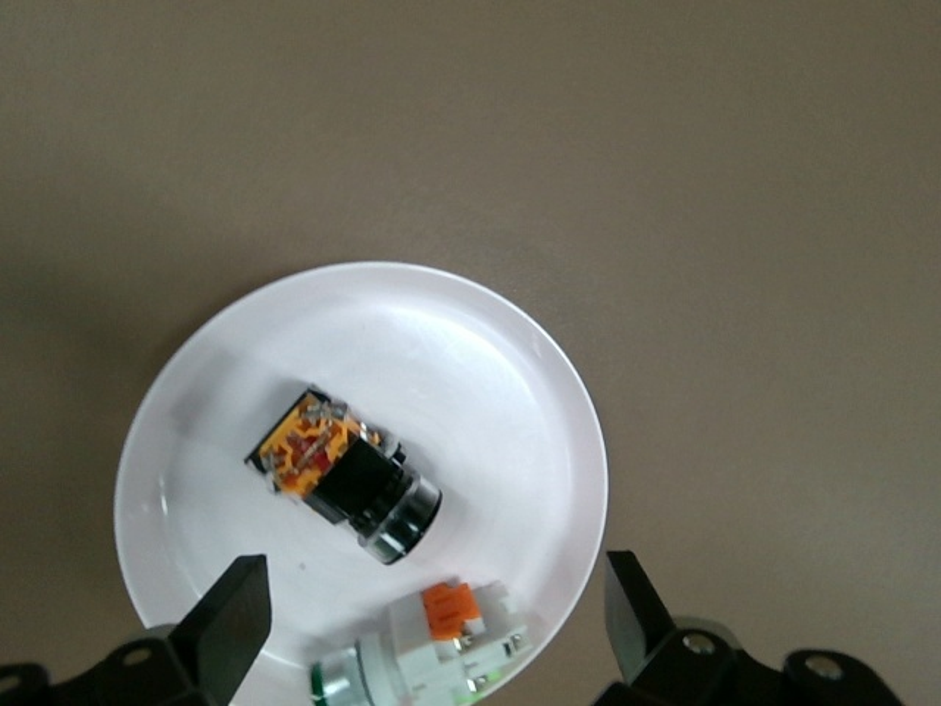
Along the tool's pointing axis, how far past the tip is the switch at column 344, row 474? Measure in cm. 3.9
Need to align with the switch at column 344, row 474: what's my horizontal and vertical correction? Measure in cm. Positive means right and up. [-3.4, 1.4]
